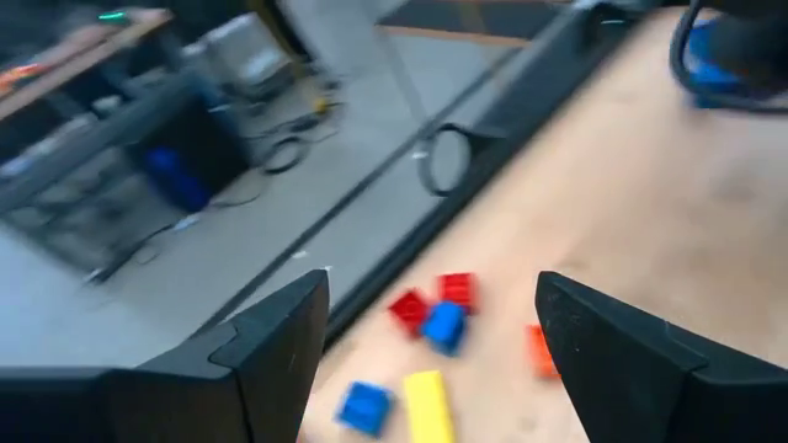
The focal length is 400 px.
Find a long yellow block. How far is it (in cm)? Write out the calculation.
Location: (427, 417)
Endpoints: (408, 411), (447, 405)
Apparent size = √((447 − 408)² + (411 − 405)²) = 39 px
Real size ≈ 2.9 cm
Distance = focal length × real size ÷ apparent size = 400 × 2.9 ÷ 39 = 29.7 cm
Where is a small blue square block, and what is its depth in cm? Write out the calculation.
Location: (362, 414)
Endpoints: (345, 399), (386, 416)
Apparent size = √((386 − 345)² + (416 − 399)²) = 44 px
Real size ≈ 3.3 cm
Distance = focal length × real size ÷ apparent size = 400 × 3.3 ÷ 44 = 30.0 cm
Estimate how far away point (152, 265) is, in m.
2.064
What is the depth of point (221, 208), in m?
2.207
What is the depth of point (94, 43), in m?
2.045
